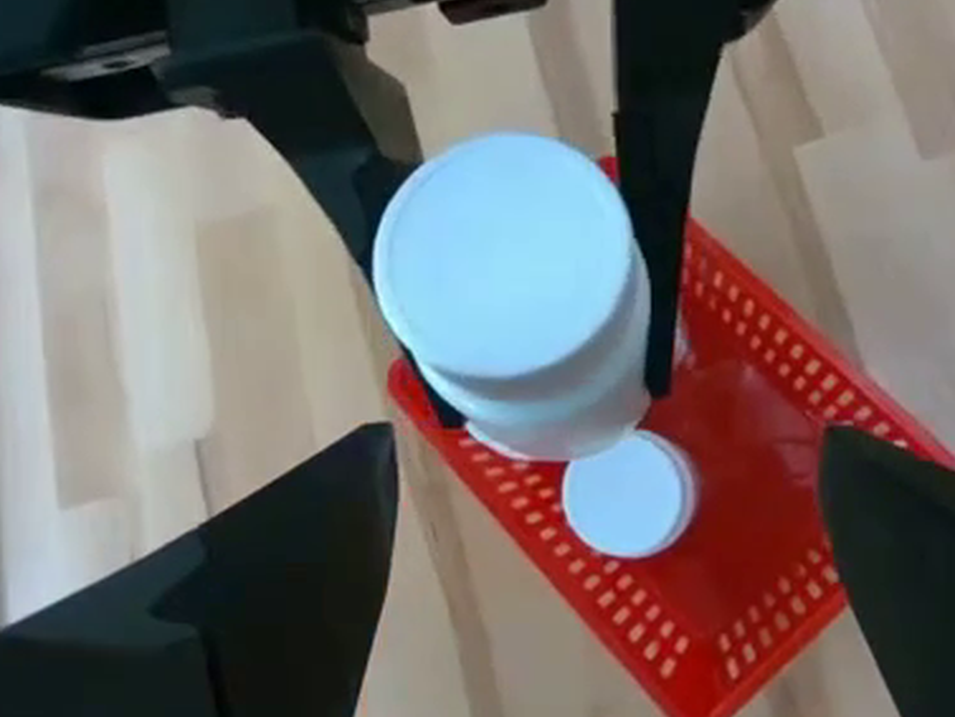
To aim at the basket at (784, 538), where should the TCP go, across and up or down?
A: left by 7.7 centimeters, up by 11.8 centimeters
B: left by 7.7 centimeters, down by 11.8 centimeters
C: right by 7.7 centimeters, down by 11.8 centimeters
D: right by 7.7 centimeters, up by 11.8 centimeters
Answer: C
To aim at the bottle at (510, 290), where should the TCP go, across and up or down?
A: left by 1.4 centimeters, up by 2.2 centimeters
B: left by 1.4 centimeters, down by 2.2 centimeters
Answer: A
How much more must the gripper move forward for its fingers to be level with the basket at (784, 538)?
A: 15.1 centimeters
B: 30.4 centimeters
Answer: A
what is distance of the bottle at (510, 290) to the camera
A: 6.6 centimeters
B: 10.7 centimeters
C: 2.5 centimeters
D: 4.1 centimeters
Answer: B
